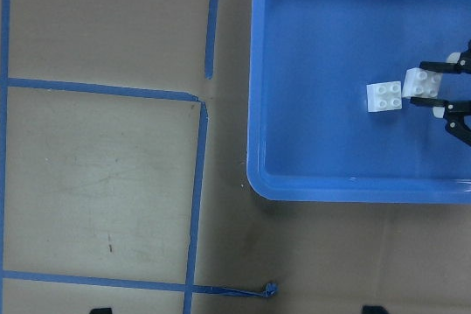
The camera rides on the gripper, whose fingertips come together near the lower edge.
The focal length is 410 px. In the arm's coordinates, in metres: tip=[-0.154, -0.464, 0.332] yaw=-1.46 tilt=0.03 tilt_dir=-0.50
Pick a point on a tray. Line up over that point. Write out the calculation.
Tray: pixel (340, 26)
Where the gripper would land: (214, 189)
Gap right in the picture: about 0.151 m
Gap up in the picture: about 0.188 m
Picture right, in the arm's axes = (cos(yaw), sin(yaw)) = (cos(-1.46), sin(-1.46)) = (0.111, -0.994)
Picture up, in the arm's axes = (-sin(yaw), cos(yaw)) = (0.994, 0.111)
Move = gap right * picture right + gap up * picture up = 0.151 * (0.111, -0.994) + 0.188 * (0.994, 0.111) = (0.204, -0.129) m
New position = tip + move = (-0.154, -0.464) + (0.204, -0.129) = (0.050, -0.593) m
Length of the move = sqrt(0.204^2 + (-0.129)^2) = 0.241 m
Lined up already (within 0.02 m)? 0.241 >= 0.02, so no
